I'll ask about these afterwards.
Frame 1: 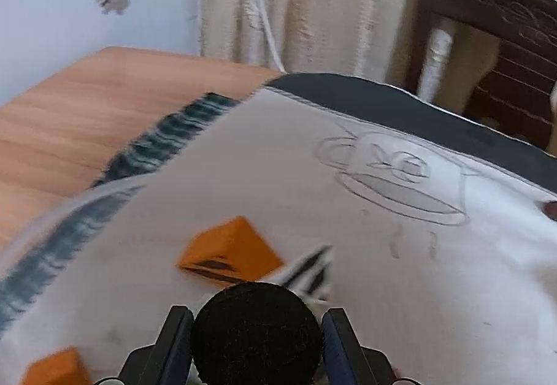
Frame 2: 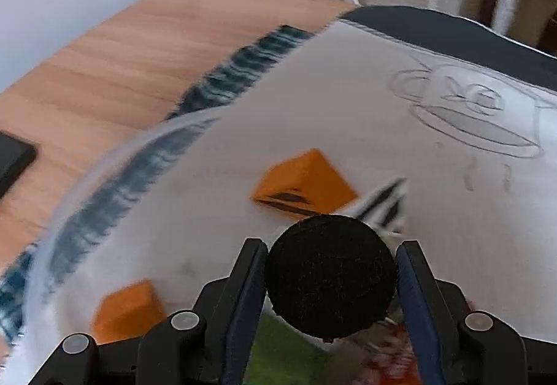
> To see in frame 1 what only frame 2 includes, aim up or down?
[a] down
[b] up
a
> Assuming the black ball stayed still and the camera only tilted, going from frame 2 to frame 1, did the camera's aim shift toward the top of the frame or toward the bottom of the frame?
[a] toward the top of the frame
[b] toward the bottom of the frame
a
